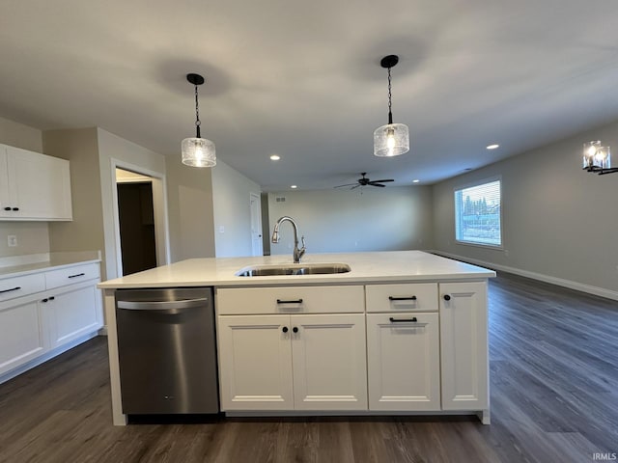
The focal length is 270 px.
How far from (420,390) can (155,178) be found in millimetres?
4277

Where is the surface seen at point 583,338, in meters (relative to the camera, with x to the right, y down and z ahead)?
(2.61, 1.02, 2.55)

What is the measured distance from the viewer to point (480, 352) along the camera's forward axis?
1517mm

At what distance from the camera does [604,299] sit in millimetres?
3627

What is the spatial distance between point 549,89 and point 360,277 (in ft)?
8.86

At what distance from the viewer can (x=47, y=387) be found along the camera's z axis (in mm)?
2096

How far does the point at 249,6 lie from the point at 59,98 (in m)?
2.06

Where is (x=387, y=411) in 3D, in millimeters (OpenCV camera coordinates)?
(462, 1058, 1572)

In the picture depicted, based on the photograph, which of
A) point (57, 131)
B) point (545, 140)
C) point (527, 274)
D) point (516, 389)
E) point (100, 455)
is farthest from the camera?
point (527, 274)

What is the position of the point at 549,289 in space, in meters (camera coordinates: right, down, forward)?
(3.77, 0.91, 4.19)

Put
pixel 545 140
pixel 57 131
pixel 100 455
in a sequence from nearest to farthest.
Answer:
pixel 100 455, pixel 57 131, pixel 545 140

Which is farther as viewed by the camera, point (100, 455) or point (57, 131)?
point (57, 131)

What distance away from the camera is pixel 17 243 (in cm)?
278

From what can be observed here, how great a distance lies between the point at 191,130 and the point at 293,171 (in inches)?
113

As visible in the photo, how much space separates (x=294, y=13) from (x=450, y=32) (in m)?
1.00

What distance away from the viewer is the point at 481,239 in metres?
6.70

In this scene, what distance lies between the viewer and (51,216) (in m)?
2.85

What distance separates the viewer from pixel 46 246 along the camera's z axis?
121 inches

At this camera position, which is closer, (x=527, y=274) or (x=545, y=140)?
(x=545, y=140)

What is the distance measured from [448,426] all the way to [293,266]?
140cm

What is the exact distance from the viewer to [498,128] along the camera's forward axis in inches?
140

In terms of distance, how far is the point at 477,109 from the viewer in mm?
2887

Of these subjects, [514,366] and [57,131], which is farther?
[57,131]
